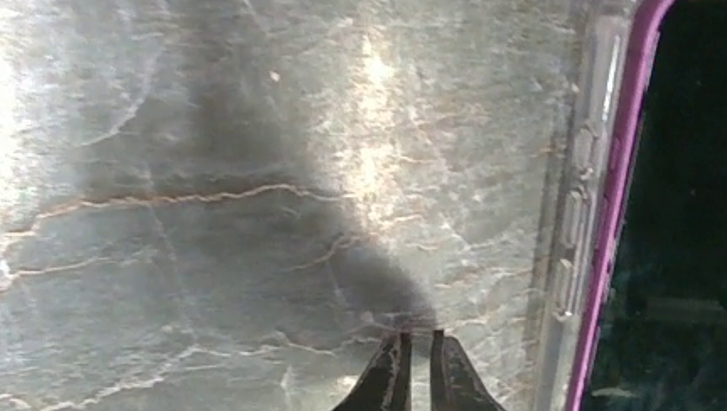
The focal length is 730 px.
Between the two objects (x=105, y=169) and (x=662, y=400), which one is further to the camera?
(x=662, y=400)

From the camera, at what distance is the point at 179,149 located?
0.417ft

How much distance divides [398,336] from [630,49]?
0.07 m

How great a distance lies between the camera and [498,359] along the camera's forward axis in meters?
0.16

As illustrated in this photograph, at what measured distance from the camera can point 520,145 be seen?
143 millimetres

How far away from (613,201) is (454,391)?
5.3 centimetres

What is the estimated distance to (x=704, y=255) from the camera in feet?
0.47

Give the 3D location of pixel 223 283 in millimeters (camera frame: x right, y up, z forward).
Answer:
(-25, -15, 136)

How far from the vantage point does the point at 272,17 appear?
12.5cm

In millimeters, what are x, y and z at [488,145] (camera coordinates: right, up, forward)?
(24, 11, 141)

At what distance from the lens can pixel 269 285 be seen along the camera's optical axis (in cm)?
13.8

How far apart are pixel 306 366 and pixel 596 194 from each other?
6.8 centimetres

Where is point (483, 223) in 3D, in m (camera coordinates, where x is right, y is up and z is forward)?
(0.024, -0.004, 0.146)

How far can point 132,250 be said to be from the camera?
13.0cm

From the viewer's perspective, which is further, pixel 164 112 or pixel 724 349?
pixel 724 349

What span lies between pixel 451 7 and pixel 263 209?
0.05 m

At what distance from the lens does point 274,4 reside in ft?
0.41

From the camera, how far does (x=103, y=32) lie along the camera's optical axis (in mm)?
119

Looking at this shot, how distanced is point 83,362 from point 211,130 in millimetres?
49

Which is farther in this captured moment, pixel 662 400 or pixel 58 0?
pixel 662 400

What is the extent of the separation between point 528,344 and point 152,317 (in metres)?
0.08
